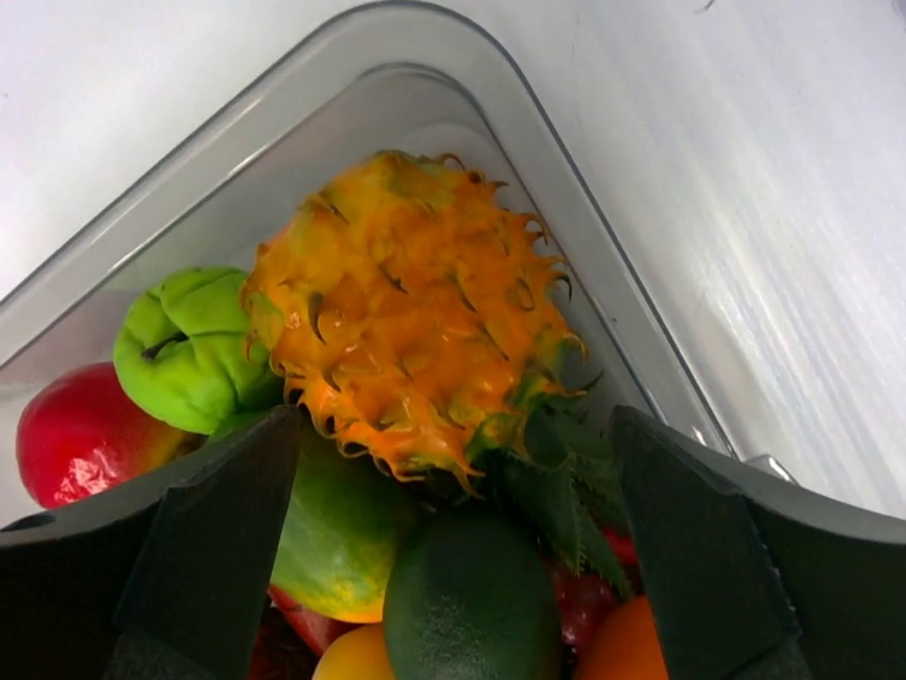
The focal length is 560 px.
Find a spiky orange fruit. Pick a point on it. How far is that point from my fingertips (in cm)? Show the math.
Where the fingertips would meet: pixel (452, 418), depth: about 14.9 cm
Spiky orange fruit: pixel (404, 306), depth: about 15.1 cm
Forward = object depth - fingertip depth = 15.1 - 14.9 = 0.2 cm
Right of the fingertips: about -1.3 cm
Down from the fingertips: about -3.0 cm
Distance = sqrt(forward^2 + right^2 + down^2) = sqrt(0.2^2 + (-1.3)^2 + (-3.0)^2) = 3.3 cm
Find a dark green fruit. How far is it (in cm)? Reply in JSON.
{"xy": [467, 595], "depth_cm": 16.8}
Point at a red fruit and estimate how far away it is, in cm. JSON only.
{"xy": [79, 432], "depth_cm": 23.3}
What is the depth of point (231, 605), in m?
0.105
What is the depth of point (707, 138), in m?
0.215
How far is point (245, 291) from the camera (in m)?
0.172
